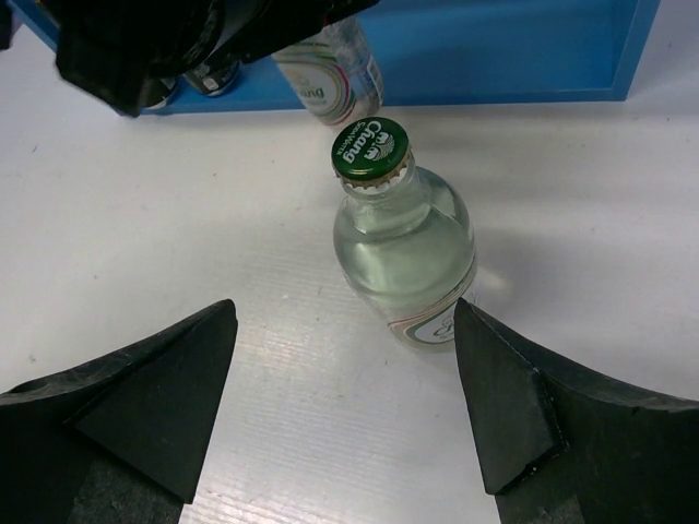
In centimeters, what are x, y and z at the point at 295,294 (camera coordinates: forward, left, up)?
(32.5, 4.8, -2.6)

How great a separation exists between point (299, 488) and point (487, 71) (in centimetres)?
34.6

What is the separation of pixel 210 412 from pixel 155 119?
0.436 m

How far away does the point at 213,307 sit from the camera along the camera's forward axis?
0.441ft

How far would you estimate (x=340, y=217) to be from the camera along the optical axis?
19.2cm

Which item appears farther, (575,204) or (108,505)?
(575,204)

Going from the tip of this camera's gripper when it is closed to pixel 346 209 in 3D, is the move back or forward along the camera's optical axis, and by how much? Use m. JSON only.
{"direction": "forward", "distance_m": 0.029}

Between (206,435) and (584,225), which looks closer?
(206,435)

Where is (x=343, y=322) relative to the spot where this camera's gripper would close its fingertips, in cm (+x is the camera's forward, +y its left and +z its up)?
(15.5, 0.5, -2.6)

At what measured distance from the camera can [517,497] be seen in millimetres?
89

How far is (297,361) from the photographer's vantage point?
0.988 feet

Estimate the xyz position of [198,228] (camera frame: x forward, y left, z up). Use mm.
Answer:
(381, 143, 28)

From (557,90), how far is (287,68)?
206 millimetres

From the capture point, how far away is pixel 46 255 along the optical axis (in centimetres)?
42.0

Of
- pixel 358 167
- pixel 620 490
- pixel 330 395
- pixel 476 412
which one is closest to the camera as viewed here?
pixel 620 490

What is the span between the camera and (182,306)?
34.8 centimetres

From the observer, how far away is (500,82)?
1.148ft

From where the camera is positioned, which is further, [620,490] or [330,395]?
[330,395]

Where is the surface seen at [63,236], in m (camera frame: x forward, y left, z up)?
(0.426, 0.296, 0.023)

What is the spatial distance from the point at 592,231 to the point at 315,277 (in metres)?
0.196

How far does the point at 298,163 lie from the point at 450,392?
0.762 ft

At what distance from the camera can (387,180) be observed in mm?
148

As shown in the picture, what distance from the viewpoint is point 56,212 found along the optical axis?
44.6cm

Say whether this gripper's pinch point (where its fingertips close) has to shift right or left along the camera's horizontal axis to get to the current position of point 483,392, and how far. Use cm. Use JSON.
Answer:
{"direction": "right", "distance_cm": 3.8}

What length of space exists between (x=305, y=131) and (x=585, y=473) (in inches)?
14.80

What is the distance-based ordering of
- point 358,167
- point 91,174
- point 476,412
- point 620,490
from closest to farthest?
point 620,490 → point 476,412 → point 358,167 → point 91,174

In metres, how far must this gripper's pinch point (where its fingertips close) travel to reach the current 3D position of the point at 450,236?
0.062
